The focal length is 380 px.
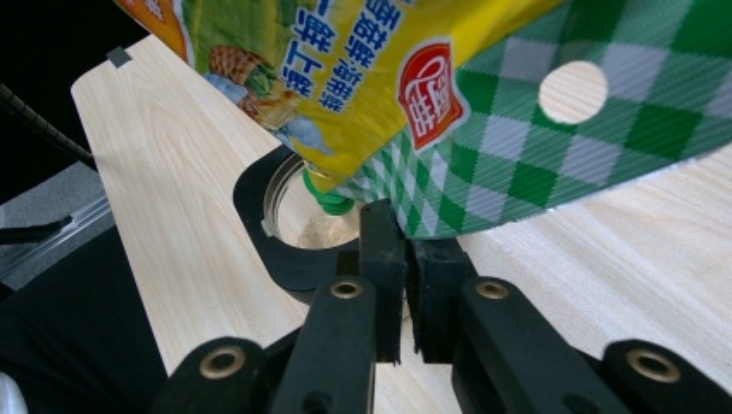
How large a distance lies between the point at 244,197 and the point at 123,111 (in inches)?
12.12

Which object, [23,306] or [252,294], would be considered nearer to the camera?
[252,294]

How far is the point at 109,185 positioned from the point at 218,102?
0.379 ft

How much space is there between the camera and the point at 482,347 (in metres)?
0.06

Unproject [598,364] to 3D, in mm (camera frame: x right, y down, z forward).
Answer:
(39, 26, 61)

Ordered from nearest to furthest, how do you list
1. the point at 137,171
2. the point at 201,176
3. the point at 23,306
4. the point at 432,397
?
the point at 432,397 < the point at 201,176 < the point at 137,171 < the point at 23,306

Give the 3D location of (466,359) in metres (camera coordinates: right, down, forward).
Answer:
(0.020, 0.030, 0.074)

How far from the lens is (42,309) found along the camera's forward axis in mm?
355

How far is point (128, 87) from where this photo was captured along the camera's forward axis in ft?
1.30

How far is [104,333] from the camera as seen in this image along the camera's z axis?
1.123 ft

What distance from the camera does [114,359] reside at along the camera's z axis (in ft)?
1.09

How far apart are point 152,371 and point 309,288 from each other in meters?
0.32

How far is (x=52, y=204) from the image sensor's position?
1326 mm

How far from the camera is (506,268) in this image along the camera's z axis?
195 millimetres

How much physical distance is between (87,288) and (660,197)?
47.2 cm

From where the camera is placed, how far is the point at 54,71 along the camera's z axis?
99.7 centimetres

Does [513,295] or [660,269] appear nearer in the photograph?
[513,295]

